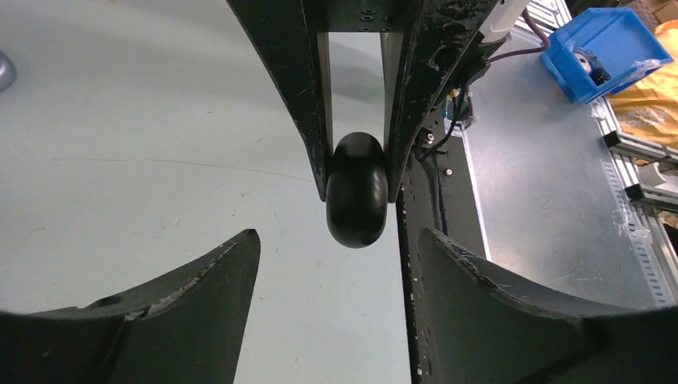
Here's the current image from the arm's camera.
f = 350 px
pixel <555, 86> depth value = 0.712 metres
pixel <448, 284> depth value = 0.105 metres
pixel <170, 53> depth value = 0.398 metres
